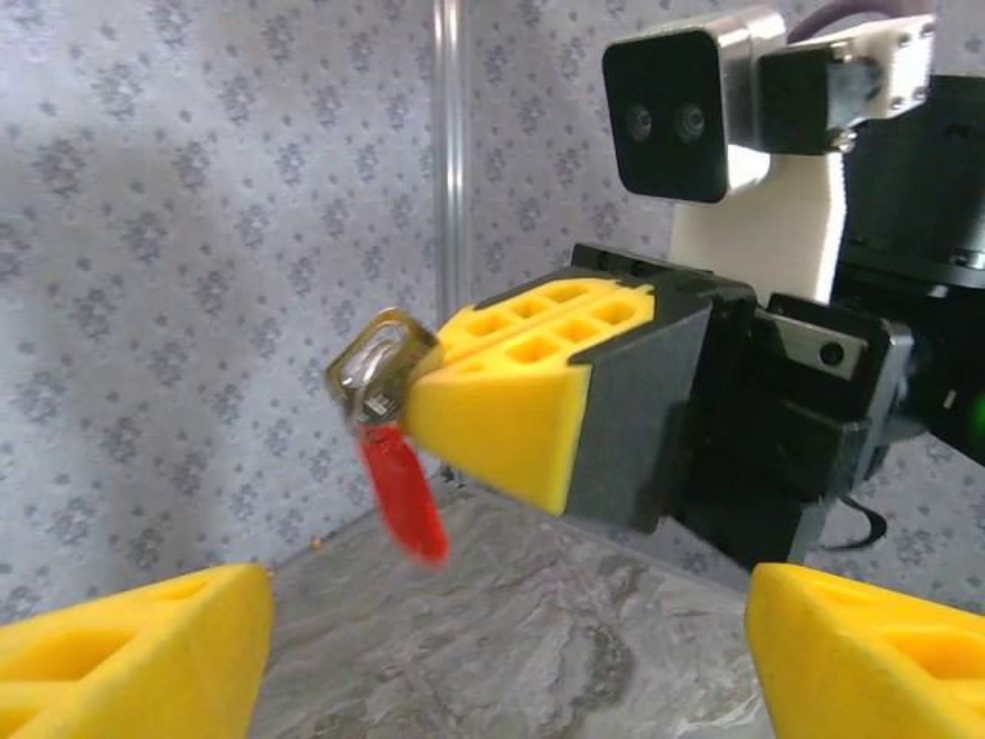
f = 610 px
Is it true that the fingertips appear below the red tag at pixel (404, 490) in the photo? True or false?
True
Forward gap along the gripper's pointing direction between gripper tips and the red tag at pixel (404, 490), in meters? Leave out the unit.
0.045
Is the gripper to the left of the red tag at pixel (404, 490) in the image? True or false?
False
